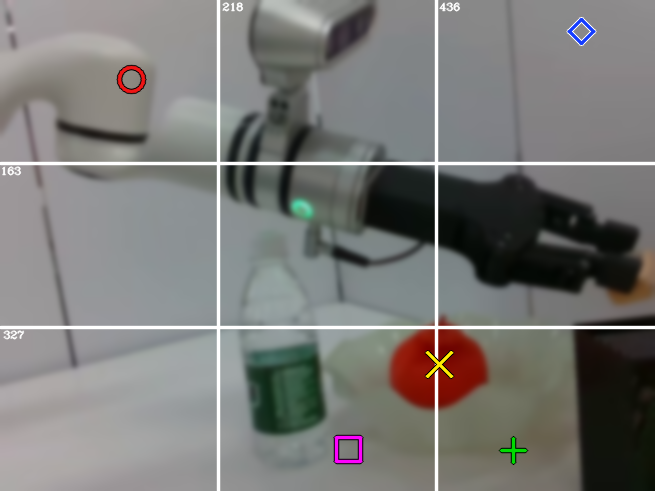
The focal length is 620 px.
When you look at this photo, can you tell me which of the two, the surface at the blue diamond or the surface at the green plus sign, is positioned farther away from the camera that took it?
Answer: the surface at the blue diamond
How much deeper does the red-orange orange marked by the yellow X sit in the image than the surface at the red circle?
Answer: 138 millimetres
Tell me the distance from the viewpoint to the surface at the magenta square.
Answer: 489 millimetres
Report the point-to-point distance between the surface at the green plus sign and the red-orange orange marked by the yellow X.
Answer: 93 millimetres
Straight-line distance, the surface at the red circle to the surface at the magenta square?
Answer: 314 millimetres
